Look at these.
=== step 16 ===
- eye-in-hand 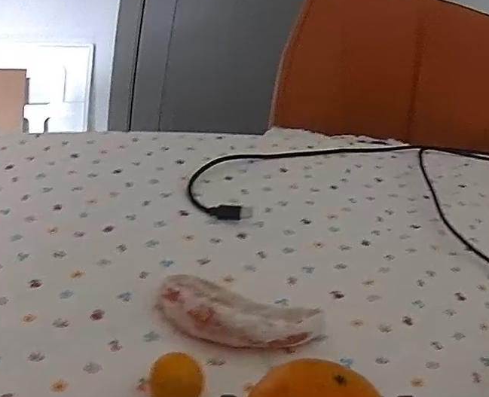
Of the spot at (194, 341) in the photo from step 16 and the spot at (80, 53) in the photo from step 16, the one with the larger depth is the spot at (80, 53) in the photo from step 16.
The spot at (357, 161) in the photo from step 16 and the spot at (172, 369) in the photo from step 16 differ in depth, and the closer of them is the spot at (172, 369) in the photo from step 16.
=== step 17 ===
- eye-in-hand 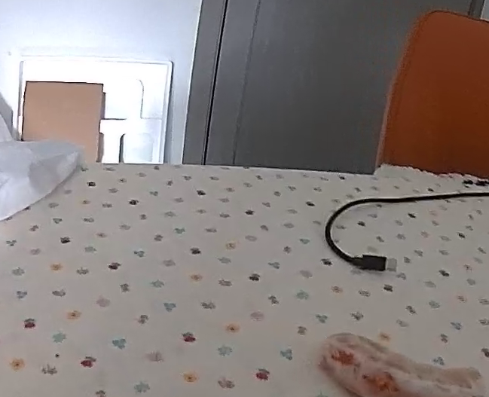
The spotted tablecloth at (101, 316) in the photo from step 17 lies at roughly 0.290 m from the camera.
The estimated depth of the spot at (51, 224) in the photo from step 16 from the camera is 0.343 m.
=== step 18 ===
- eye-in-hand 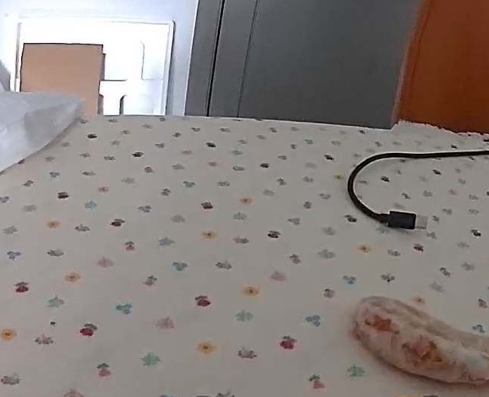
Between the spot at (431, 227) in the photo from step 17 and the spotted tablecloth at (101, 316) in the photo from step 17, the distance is 0.268 m.
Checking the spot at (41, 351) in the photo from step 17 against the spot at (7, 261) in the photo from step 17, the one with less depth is the spot at (41, 351) in the photo from step 17.
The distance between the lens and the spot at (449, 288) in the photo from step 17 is 0.356 m.
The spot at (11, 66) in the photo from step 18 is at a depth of 1.474 m.
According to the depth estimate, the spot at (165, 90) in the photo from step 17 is 1.605 m from the camera.
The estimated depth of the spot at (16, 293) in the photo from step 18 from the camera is 0.242 m.
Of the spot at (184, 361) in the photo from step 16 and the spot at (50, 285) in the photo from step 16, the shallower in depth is the spot at (184, 361) in the photo from step 16.
